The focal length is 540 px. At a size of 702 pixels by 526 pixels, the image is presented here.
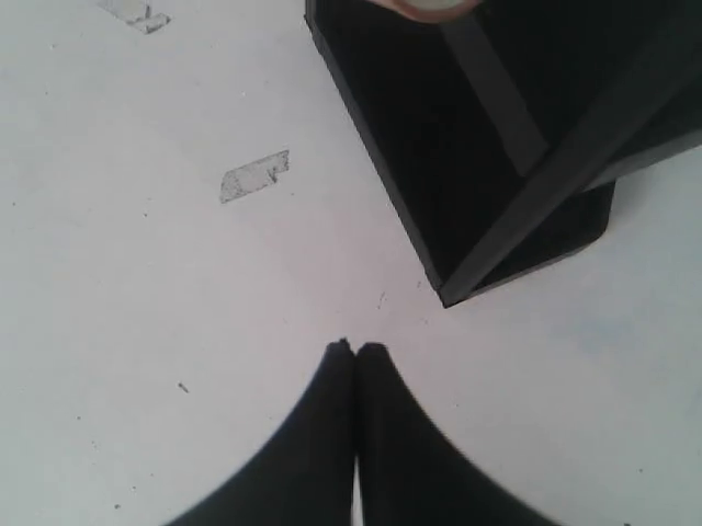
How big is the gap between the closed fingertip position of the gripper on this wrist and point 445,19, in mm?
107

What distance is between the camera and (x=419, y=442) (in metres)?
0.078

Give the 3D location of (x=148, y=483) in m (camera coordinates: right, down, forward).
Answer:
(-0.105, 0.128, 0.286)

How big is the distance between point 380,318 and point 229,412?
0.329ft

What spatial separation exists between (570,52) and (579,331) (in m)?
0.210

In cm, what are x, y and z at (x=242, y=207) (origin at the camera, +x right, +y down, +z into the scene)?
(-6.9, -2.0, 34.7)

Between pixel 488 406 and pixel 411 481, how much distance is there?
257mm

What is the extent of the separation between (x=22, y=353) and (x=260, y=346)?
0.133 metres

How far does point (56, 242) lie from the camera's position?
1.093 feet

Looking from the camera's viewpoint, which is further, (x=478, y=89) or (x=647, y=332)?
(x=647, y=332)

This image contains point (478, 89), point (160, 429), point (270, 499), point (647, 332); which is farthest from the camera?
point (647, 332)

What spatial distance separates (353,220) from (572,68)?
0.200 m

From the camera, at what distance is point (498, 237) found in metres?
0.225

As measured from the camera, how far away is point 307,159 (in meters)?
0.363

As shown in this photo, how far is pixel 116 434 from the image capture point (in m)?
0.294

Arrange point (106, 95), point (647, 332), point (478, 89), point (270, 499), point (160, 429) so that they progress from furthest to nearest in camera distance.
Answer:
point (106, 95) → point (647, 332) → point (160, 429) → point (478, 89) → point (270, 499)

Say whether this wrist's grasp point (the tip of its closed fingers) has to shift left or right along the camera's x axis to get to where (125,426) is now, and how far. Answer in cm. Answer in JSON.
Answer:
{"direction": "left", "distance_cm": 12.3}

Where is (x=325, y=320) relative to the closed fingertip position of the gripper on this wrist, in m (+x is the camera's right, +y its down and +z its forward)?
(-0.016, 0.017, 0.202)

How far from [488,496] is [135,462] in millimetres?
274

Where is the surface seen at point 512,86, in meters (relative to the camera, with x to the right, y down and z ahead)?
(0.054, -0.051, 0.181)

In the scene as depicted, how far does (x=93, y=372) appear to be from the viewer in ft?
1.002

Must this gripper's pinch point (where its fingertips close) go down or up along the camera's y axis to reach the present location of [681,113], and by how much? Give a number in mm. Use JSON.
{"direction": "up", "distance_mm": 66}

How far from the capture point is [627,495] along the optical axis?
29.1cm

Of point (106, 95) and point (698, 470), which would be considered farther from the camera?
point (106, 95)

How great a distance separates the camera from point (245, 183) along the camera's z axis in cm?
35.4

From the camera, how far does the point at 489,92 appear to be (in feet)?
0.636

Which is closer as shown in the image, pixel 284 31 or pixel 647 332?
pixel 647 332
